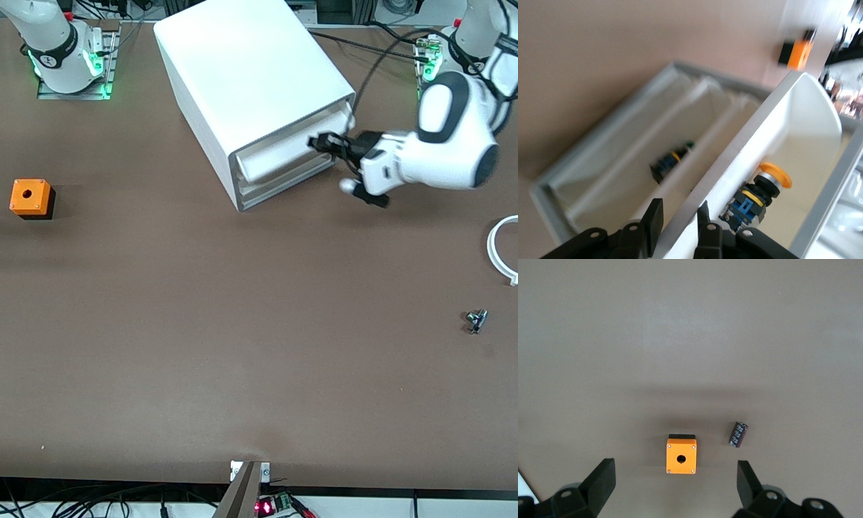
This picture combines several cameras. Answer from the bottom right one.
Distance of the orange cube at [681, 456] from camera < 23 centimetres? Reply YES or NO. NO
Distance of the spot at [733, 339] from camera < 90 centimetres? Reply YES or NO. YES
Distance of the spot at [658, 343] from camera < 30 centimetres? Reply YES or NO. NO
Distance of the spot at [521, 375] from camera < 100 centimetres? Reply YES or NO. YES
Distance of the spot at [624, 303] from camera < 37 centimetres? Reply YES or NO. NO
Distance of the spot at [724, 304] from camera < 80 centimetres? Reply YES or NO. YES
